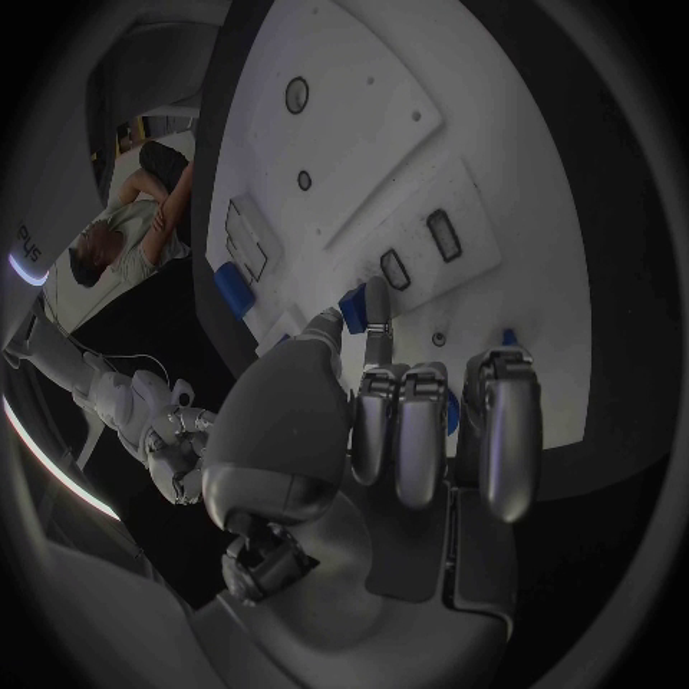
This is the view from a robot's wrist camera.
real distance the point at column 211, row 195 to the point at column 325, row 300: 221 millimeters
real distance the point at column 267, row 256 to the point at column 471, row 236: 165 millimeters
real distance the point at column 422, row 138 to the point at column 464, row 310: 89 millimeters
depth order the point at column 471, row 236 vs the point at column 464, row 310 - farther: the point at column 464, row 310
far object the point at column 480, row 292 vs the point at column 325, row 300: the point at column 325, row 300
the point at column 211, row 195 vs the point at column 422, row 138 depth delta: 132 millimeters
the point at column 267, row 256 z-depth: 167 millimeters
